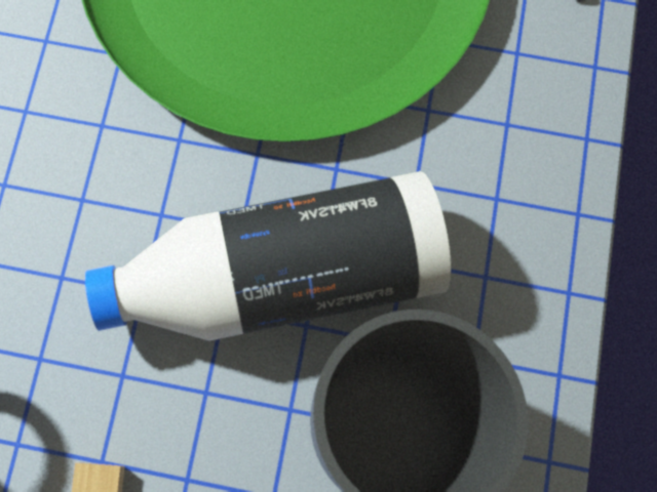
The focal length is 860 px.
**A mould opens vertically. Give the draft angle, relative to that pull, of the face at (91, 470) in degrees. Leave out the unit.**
90

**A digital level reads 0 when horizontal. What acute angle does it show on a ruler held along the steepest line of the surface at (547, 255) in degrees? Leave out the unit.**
0

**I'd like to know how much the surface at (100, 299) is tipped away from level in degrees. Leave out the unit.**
14

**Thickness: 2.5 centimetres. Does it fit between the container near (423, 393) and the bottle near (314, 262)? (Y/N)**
N

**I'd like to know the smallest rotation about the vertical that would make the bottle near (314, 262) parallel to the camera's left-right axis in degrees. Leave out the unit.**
13

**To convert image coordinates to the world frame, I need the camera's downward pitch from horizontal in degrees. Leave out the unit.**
75

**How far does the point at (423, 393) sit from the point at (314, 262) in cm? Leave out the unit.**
9.4

